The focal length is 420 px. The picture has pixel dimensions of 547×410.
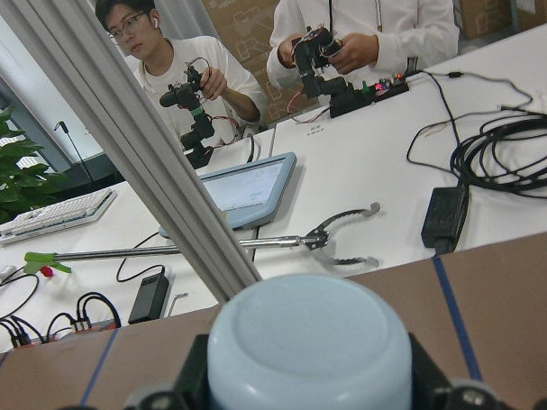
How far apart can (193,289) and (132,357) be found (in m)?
0.196

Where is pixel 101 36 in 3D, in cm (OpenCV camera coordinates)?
(-15.0, -14.7, 36.5)

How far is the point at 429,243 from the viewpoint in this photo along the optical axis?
61.0 centimetres

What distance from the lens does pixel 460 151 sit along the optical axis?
0.736m

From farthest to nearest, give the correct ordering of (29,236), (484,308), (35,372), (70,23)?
(29,236) > (35,372) > (484,308) > (70,23)

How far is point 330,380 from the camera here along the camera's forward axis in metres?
0.102

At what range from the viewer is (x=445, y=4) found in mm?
1260

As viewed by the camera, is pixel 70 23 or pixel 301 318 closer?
pixel 301 318

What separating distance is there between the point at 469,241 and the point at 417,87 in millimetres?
520

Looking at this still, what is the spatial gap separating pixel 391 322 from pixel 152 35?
151.6 centimetres

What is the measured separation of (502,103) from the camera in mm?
818

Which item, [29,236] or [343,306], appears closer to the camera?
[343,306]

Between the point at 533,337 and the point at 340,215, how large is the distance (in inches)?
15.24

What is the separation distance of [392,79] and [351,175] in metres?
0.348

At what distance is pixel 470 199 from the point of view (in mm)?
661

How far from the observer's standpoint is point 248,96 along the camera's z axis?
4.800 ft

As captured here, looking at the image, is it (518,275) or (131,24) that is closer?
(518,275)

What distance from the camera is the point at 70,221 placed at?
48.11 inches

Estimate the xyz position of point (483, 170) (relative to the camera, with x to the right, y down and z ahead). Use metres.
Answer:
(0.343, -0.056, 0.684)

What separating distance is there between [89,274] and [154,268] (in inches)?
8.14

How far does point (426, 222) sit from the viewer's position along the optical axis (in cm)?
62.2

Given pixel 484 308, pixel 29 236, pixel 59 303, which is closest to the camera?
pixel 484 308

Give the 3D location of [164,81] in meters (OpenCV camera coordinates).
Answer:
(-0.391, -0.444, 1.502)
